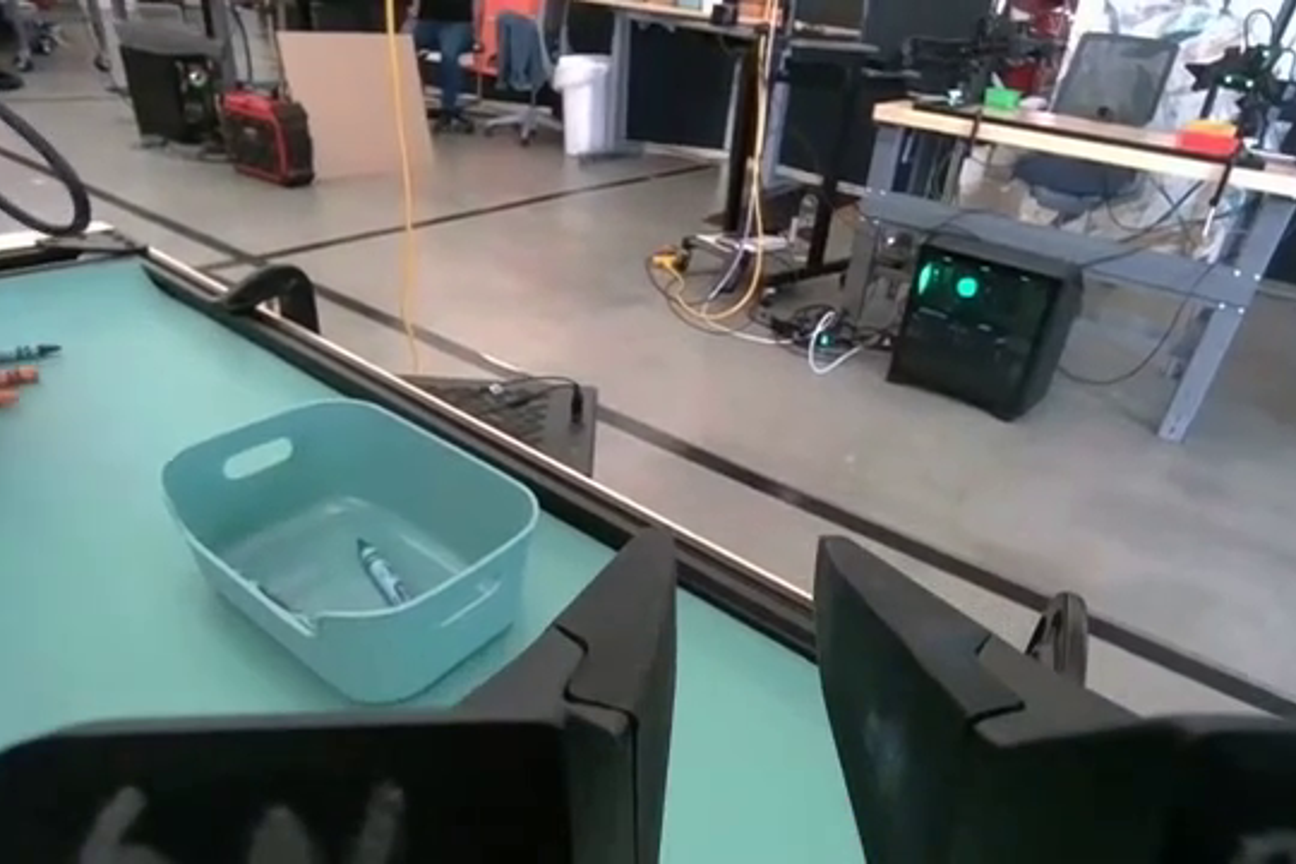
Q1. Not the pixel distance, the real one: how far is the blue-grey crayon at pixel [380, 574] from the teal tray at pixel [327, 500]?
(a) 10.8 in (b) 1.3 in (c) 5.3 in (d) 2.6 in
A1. (d)

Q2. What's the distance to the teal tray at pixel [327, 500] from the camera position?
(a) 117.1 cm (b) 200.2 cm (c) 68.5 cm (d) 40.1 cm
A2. (d)

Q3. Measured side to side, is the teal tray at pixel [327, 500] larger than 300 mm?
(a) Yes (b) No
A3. (b)

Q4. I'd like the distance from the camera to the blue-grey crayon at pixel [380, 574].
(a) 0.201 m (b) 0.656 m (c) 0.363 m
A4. (c)

